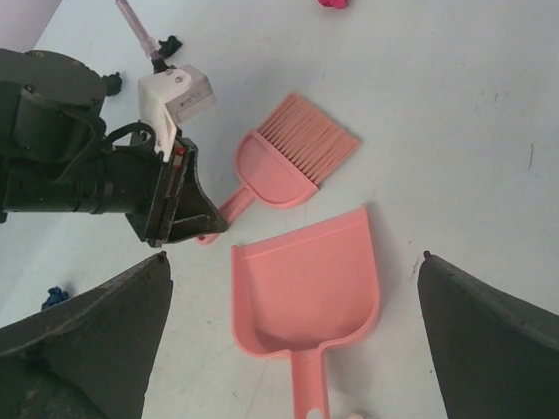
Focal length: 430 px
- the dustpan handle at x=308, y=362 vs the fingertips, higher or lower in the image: lower
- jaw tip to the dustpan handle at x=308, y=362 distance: 22.8 cm
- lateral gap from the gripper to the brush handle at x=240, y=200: left 6.2 cm
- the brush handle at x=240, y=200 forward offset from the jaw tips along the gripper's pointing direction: 22.8 cm
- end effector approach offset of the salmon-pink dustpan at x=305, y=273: 13.3 cm
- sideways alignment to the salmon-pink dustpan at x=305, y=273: right 0.8 cm
